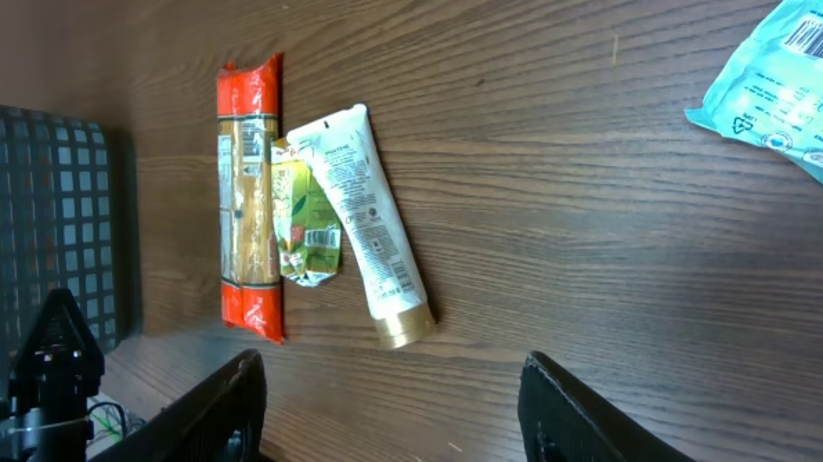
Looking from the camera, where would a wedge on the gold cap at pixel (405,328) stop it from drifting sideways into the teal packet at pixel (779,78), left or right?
right
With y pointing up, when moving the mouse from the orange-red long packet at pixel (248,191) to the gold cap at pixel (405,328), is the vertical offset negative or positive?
negative
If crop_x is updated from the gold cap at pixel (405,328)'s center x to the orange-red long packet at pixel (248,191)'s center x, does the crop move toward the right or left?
left
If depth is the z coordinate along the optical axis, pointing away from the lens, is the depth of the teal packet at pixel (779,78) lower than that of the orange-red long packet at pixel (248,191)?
yes
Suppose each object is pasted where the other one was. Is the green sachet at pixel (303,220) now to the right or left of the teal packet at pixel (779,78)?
right
